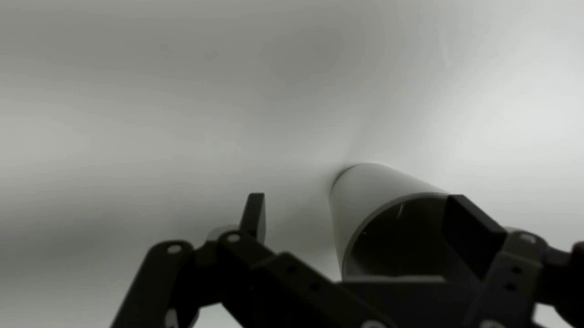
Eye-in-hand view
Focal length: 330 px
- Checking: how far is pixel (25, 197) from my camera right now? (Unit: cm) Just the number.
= 28.6
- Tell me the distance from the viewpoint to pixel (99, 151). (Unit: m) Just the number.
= 0.277
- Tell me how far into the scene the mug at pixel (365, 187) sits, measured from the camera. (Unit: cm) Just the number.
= 22.6
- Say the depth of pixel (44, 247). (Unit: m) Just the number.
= 0.295
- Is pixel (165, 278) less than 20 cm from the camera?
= yes
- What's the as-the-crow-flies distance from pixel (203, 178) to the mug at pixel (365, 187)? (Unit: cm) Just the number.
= 13.7
